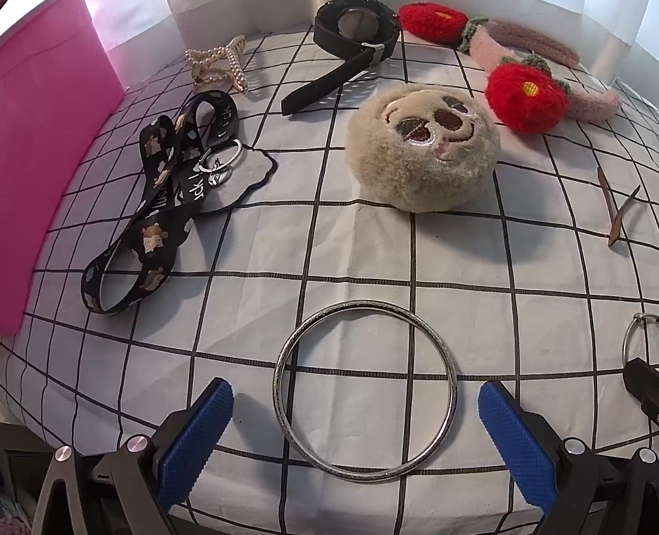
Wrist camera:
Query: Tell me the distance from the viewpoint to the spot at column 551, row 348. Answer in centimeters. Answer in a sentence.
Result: Relative to the camera, the spot at column 551, row 348 sits at a depth of 10.3 centimeters.
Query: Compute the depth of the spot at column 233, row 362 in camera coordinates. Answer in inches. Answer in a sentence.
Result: The camera sees the spot at column 233, row 362 at a depth of 4.7 inches.
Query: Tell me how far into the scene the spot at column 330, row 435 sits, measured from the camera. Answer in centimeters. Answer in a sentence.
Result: From the lens, the spot at column 330, row 435 is about 10.3 centimeters away.
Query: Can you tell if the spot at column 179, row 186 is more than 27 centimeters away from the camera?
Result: No
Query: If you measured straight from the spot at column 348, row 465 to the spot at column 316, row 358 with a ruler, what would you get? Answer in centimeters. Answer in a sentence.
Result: The distance from the spot at column 348, row 465 to the spot at column 316, row 358 is 4.5 centimeters.
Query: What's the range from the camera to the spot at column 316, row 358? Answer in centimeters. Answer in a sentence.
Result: The estimated depth of the spot at column 316, row 358 from the camera is 11.6 centimeters.
